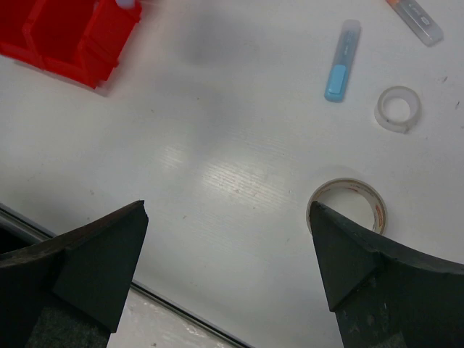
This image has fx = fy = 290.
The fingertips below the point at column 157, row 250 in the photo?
No.
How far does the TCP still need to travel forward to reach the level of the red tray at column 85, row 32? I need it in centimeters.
34 centimeters from the fingertips.
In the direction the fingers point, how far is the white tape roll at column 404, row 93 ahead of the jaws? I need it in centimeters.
Still 22 centimeters.
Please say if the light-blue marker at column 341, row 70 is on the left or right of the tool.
That's right.
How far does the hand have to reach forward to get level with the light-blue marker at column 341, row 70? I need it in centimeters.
Roughly 26 centimeters ahead of the tips.
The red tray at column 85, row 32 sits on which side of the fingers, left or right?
My answer: left.
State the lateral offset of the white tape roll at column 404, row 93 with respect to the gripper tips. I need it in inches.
Estimate: 8 inches right.
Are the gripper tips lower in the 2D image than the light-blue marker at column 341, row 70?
Yes.
